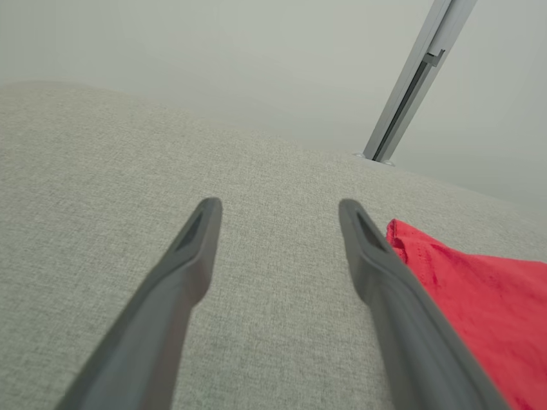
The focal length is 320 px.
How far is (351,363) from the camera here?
0.185 meters

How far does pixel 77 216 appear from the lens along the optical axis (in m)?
0.225

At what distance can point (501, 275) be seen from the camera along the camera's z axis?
20.8 cm

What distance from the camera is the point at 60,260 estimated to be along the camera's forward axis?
19.6 cm

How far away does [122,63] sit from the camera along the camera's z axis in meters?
0.671

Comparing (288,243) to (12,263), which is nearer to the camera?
(12,263)

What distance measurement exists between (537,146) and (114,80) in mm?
980

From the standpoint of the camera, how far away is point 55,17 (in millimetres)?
626

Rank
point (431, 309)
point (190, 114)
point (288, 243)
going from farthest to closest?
point (190, 114) > point (288, 243) > point (431, 309)

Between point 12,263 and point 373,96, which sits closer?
point 12,263

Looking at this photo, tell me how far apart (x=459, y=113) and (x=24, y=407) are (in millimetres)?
794

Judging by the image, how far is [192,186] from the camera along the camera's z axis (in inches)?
10.97

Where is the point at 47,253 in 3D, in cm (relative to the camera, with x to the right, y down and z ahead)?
(-13.7, 2.9, 19.8)

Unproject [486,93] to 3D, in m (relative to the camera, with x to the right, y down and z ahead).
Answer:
(0.459, -0.242, 0.627)

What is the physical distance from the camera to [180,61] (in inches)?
25.82

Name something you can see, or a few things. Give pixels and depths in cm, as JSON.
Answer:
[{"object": "folded garment", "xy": [523, 324], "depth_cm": 18.7}]

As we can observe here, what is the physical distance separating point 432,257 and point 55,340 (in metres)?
0.231

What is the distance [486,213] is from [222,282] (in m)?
0.352
